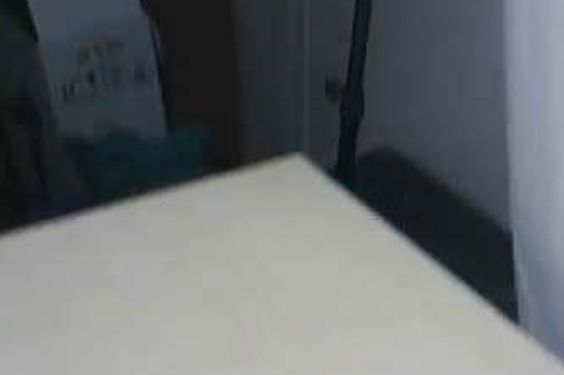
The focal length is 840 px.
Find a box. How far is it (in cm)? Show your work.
Position in the image: (94, 50)
Opposite edges: (43, 67), (158, 41)
Apparent size = √((158 − 43)² + (67 − 41)²) = 118 px
Actual size ≈ 21.4 cm
Depth = focal length × actual size ÷ apparent size = 840 × 21.4 ÷ 118 = 152.3 cm
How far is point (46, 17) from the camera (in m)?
1.426
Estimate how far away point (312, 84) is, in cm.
167.2
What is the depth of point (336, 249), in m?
0.822
